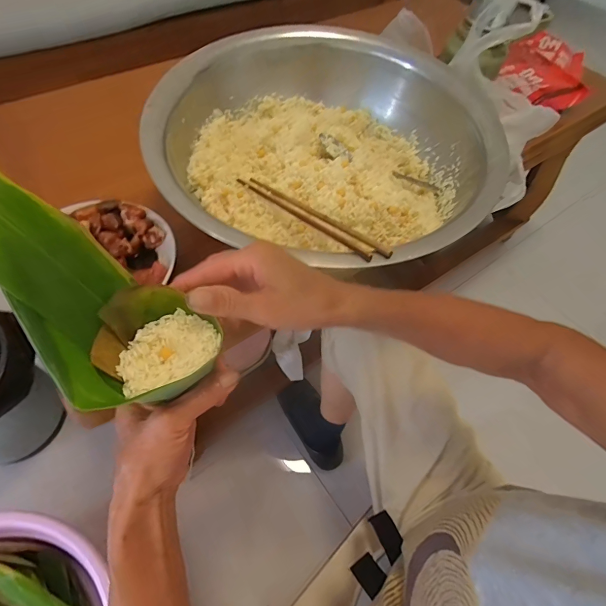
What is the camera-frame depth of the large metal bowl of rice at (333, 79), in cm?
47.5
